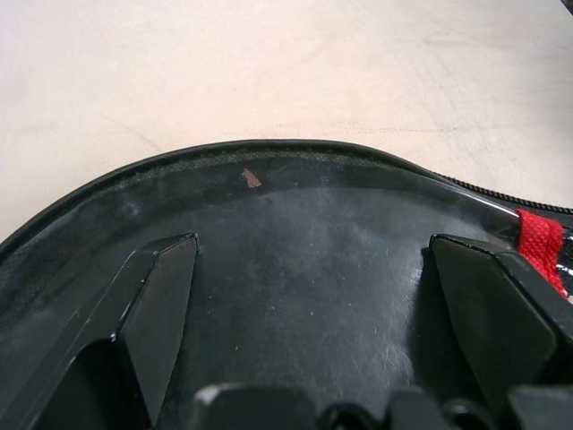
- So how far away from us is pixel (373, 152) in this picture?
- 11.9cm
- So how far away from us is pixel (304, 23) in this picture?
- 19.9cm
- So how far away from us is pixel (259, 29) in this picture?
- 19.2cm
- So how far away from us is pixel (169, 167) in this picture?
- 11.8cm
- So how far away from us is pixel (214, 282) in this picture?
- 10.0cm
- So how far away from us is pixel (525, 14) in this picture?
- 21.1cm
